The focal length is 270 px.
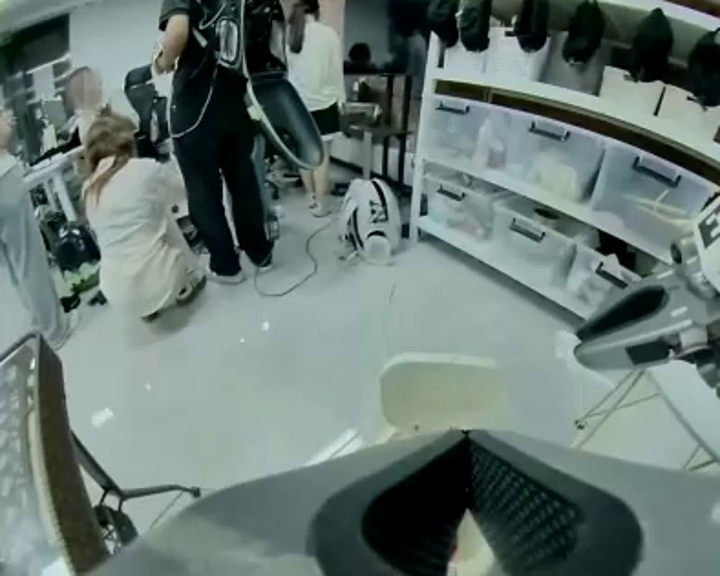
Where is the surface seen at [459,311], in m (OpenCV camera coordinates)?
(0.462, 0.115, 1.240)

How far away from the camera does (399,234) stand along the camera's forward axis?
5.308 ft

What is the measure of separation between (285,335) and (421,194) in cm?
106.7

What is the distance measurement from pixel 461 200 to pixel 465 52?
0.729 metres

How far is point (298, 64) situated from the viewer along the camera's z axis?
1.563 metres

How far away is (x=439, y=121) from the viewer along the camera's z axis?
119.4 cm

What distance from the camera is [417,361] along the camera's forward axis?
33.1 centimetres

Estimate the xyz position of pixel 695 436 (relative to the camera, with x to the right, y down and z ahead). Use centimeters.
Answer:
(125.4, 62.7, 47.4)

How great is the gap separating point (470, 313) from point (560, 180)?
72.6cm

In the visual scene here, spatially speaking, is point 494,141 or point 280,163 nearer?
point 494,141

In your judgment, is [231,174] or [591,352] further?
[231,174]

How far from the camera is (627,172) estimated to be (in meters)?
0.593

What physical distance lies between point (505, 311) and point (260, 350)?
44.10 inches

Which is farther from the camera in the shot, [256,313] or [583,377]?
[256,313]

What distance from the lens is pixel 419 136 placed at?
1358 mm

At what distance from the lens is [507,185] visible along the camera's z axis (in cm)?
106.9

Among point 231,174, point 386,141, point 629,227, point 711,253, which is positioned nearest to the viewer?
point 711,253

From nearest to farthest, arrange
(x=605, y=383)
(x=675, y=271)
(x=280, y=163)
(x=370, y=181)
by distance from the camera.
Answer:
(x=675, y=271) < (x=605, y=383) < (x=370, y=181) < (x=280, y=163)

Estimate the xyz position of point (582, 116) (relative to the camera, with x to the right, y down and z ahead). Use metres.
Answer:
(1.119, -0.977, 1.022)

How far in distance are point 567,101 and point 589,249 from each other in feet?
1.964

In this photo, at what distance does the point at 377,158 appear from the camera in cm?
251.8

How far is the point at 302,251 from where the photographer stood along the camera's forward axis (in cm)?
173.0

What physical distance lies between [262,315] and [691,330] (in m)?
1.396
